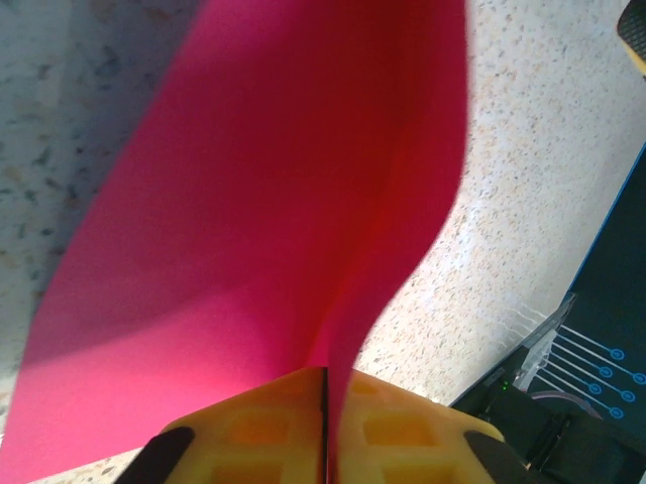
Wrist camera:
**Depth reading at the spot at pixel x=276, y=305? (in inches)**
4.7

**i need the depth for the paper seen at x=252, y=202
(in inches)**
4.0

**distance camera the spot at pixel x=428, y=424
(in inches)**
2.6

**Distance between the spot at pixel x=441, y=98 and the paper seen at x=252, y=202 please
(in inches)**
3.1

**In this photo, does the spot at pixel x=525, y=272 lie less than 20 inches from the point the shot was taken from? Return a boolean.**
true

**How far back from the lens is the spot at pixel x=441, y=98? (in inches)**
5.4

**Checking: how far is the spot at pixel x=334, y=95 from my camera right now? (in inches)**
4.1

